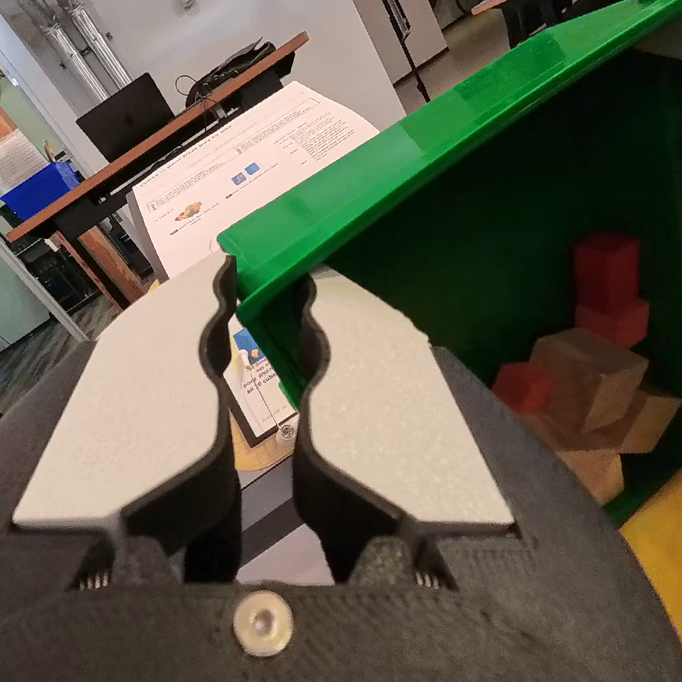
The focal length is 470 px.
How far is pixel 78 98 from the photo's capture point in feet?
11.70

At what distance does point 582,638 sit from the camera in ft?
0.20

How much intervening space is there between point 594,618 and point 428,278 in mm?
188

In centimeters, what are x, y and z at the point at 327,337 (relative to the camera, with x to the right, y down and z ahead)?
(-0.4, -0.2, 9.6)

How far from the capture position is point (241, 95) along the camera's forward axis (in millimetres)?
1515

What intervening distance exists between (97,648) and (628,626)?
0.189 feet

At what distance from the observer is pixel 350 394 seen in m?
0.08

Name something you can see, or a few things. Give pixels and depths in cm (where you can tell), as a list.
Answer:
- blue bin (38, 192): 136.5 cm
- stand (253, 174): 53.2 cm
- laptop (126, 120): 155.8 cm
- green box (465, 156)

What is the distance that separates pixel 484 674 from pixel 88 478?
53 millimetres

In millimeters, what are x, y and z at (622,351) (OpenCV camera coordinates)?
(140, 2, 269)

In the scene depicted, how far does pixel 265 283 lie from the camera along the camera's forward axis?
0.392 ft

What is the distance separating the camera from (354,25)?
167.92 inches

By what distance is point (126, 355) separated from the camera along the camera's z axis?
0.09 m

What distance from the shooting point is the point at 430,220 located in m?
0.23
